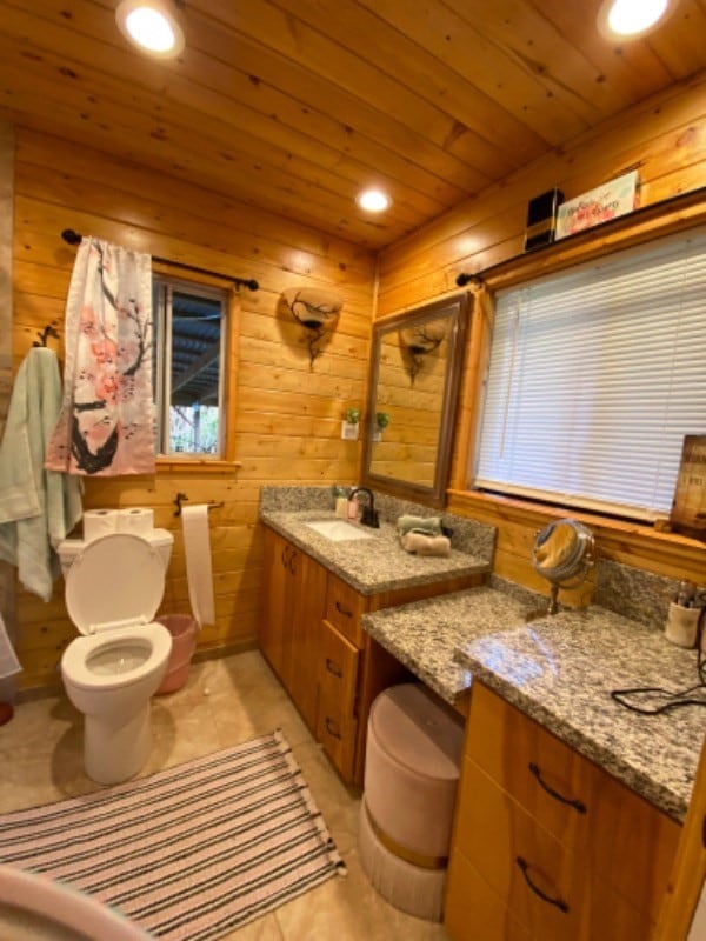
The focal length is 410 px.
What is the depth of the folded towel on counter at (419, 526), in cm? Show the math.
Opposite edges: (396, 525), (441, 524)
True span: about 21.1 cm
Span in pixels = sqrt((441 - 396)^2 + (525 - 524)^2) = 45 px
Depth = focal length * true span / span in pixels = 410 * 21.1 / 45 = 192.2 cm
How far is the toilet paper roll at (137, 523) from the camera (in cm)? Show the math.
Opposite edges: (120, 522), (154, 522)
True span: about 16.3 cm
Span in pixels = 154 - 120 = 34 px
Depth = focal length * true span / span in pixels = 410 * 16.3 / 34 = 196.6 cm
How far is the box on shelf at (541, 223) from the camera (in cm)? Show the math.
Opposite edges: (548, 190), (534, 249)
True span: about 23.9 cm
Span in pixels = sqrt((548 - 534)^2 + (249 - 190)^2) = 61 px
Depth = focal length * true span / span in pixels = 410 * 23.9 / 61 = 160.6 cm
